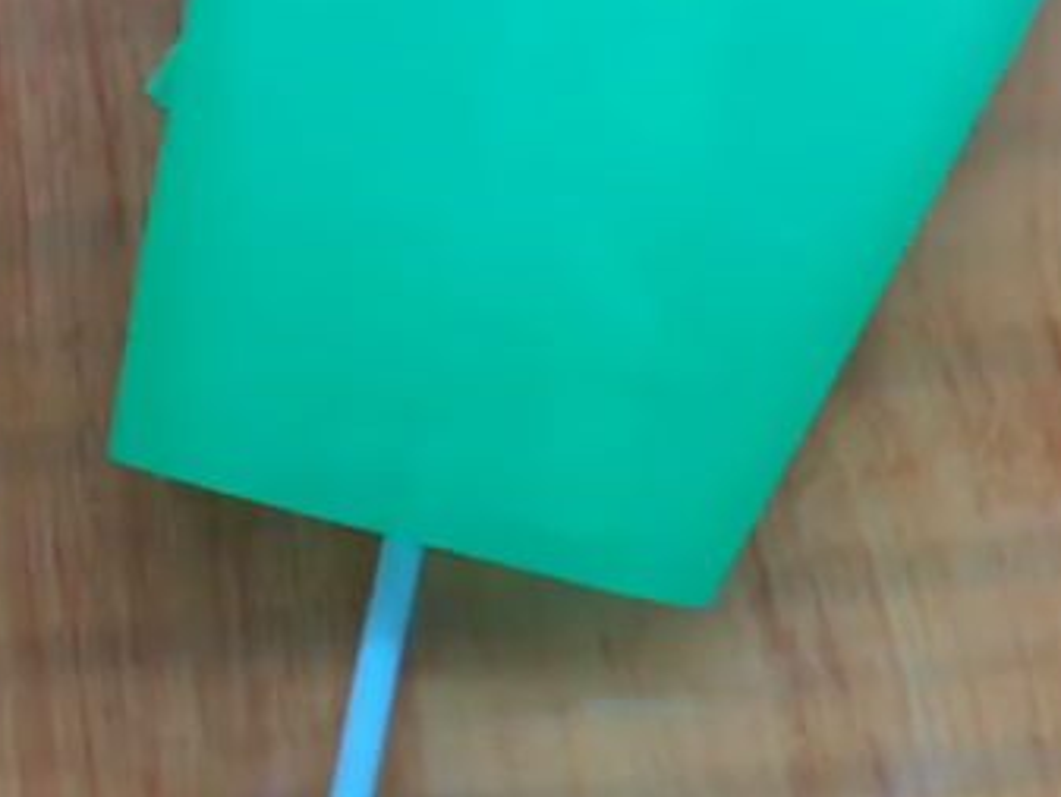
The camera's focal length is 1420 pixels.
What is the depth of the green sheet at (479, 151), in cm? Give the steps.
Actual span ≈ 13.3 cm
Edges: (168, 75), (898, 254)
Span in pixels = √((898 − 168)² + (254 − 75)²) = 752 px
Distance from the camera = focal length × actual span ÷ span in pixels = 1420 × 13.3 ÷ 752 = 25.1 cm
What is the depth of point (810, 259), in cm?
25.1
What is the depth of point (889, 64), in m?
0.248
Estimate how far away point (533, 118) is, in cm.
24.8
